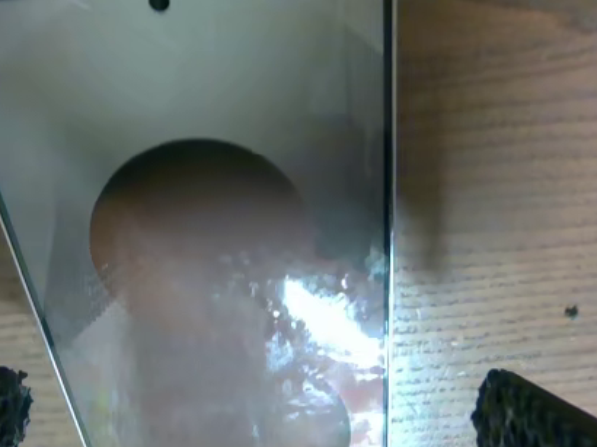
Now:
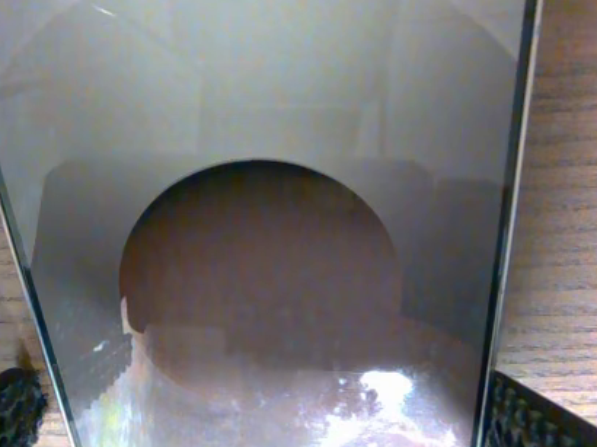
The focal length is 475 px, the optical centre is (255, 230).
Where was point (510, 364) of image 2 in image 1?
[407, 297]
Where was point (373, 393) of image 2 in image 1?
[301, 322]
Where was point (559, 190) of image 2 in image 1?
[430, 153]
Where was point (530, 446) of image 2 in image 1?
on the gripper
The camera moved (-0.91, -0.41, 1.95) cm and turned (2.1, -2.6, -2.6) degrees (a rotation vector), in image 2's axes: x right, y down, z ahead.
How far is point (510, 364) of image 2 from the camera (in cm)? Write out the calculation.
In image 1: (407, 297)
Lens distortion: small
With the camera's turn undone = (407, 297) rotated by (-2.1, 2.6, 2.6) degrees = (428, 324)
Parallax in x = 428 - 510 = -82 px
Pixels from centre = 428 - 255 = 173 px
Depth = (focal length · move right - pixels from centre · move ahead) / parallax = (475 · (-0.91) - 173 · 1.95) / (-82) = (-432.25 - 337.35) / (-82) = -769.6 / (-82) = 9.4 cm
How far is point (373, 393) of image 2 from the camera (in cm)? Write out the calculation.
In image 1: (301, 322)
Lens distortion: small
With the camera's turn undone = (301, 322) rotated by (-2.1, 2.6, 2.6) degrees = (319, 343)
Parallax in x = 319 - 373 = -54 px
Pixels from centre = 319 - 255 = 64 px
Depth = (focal length · move right - pixels from centre · move ahead) / parallax = (475 · (-0.91) - 64 · 1.95) / (-54) = (-432.25 - 124.8) / (-54) = -557.05 / (-54) = 10.3 cm
